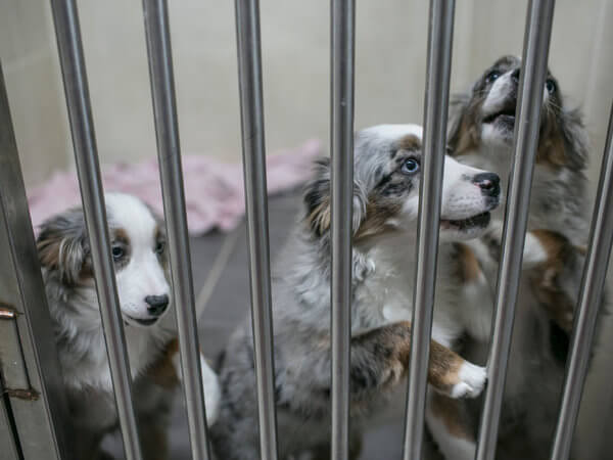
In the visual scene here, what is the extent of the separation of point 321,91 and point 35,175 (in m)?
0.90

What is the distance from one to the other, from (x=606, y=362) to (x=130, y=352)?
55 cm

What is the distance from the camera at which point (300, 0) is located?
199cm

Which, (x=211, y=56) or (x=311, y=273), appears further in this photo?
(x=211, y=56)

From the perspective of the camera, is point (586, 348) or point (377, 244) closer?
point (586, 348)

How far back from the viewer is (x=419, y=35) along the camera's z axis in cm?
181

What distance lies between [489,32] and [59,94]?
1.38 m

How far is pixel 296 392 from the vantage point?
30.0 inches

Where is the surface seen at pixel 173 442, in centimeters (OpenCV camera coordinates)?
(-17, 27, 86)

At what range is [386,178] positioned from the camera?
0.68 m

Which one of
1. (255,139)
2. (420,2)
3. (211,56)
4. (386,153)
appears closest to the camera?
(255,139)

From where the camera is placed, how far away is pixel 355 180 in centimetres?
69

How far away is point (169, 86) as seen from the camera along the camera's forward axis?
1.71 ft

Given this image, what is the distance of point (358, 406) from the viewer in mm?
760

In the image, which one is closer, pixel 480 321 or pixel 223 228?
pixel 480 321

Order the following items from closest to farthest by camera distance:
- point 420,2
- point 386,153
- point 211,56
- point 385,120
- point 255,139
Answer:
point 255,139 < point 386,153 < point 385,120 < point 420,2 < point 211,56

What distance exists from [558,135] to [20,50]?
141cm

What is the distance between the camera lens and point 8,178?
57 centimetres

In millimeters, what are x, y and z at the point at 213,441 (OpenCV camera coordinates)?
(-115, 260, 834)

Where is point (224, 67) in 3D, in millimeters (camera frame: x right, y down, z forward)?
(-256, -504, 2106)

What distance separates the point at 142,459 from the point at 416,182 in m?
0.38

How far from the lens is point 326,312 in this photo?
711mm

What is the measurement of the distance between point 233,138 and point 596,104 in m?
1.51
